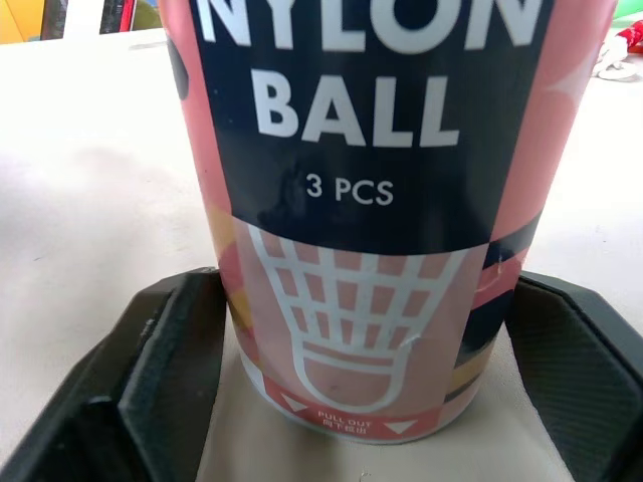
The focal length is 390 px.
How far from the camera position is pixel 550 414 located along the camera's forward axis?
0.072 meters

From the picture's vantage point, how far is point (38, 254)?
143mm

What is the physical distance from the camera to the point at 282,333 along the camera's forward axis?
0.234 ft

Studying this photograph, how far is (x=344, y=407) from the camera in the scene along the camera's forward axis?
0.253ft

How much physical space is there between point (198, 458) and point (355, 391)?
0.100 ft

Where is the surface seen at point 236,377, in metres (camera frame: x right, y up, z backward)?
(-0.021, -0.034, -0.099)

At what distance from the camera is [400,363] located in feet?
0.225

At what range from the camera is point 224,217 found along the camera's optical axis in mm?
64

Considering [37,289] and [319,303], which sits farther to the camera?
[37,289]

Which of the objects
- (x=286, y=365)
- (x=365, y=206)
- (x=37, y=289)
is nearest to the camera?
(x=365, y=206)

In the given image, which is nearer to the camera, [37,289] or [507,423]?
[507,423]

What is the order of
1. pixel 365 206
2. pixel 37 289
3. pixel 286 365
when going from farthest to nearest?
1. pixel 37 289
2. pixel 286 365
3. pixel 365 206

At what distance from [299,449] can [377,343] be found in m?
0.038

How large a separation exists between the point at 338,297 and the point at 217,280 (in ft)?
0.107

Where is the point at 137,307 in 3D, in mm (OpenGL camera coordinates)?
(-31, -11, -67)

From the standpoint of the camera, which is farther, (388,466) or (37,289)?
(37,289)

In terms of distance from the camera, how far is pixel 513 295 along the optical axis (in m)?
0.083

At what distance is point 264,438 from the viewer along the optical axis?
8.9cm

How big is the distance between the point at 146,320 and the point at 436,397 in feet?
0.180

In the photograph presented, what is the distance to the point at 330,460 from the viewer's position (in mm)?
85

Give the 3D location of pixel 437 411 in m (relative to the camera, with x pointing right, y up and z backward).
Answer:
(0.024, -0.035, -0.081)

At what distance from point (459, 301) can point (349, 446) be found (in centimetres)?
4.5
